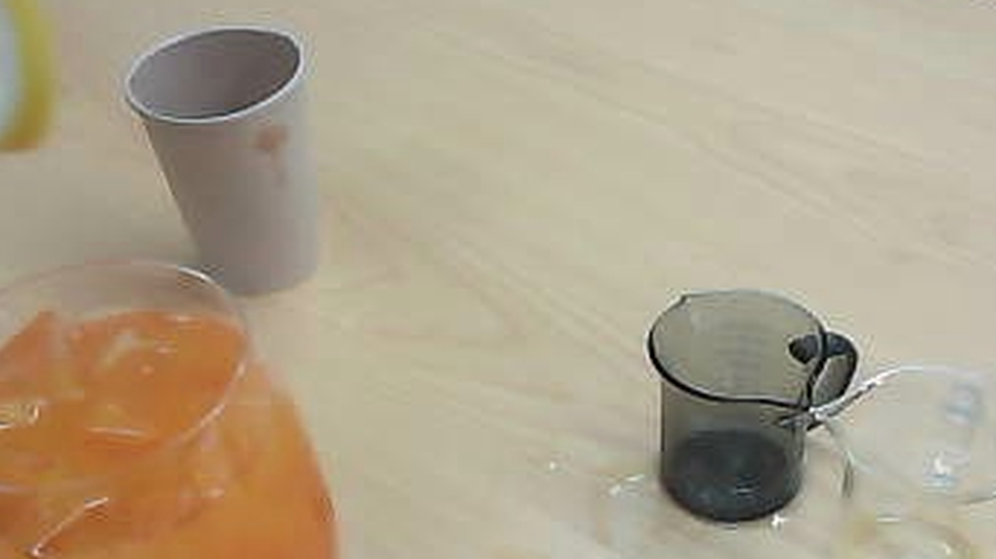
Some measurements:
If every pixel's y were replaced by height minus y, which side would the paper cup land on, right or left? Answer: Left
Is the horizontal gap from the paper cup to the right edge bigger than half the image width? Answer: Yes
